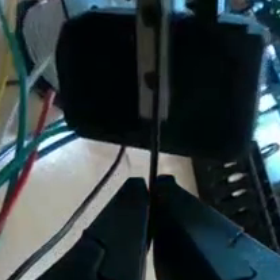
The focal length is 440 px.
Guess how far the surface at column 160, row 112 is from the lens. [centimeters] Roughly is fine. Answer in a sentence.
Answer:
Relative to the camera, the surface at column 160, row 112 sits at a depth of 12 cm.
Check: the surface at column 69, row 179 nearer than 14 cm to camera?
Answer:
No
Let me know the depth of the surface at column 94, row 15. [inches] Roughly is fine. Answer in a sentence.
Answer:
The depth of the surface at column 94, row 15 is 5 in.
